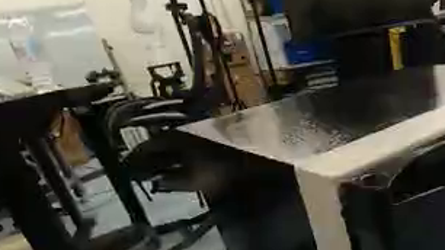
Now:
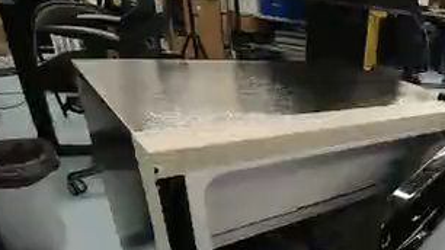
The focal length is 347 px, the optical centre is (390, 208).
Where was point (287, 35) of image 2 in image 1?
[318, 77]
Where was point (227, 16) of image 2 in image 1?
[261, 76]
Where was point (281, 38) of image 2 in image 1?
[314, 81]
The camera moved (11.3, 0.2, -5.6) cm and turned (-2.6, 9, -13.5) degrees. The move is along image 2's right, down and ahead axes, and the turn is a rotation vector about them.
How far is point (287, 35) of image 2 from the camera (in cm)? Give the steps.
Match in image 1: (318, 77)
Lens distortion: small
With the camera's turn undone = (318, 77) rotated by (2.6, -9, 13.5) degrees = (294, 32)
Parallax in x = 294 - 287 = 7 px, too small to triangulate
Depth by eye ≈ 439.4 cm
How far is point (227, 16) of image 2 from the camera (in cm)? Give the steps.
Match in image 1: (261, 76)
Lens distortion: small
With the camera's turn undone = (261, 76) rotated by (2.6, -9, 13.5) degrees = (232, 12)
Parallax in x = 232 - 227 = 5 px, too small to triangulate
Depth by eye ≈ 421.2 cm
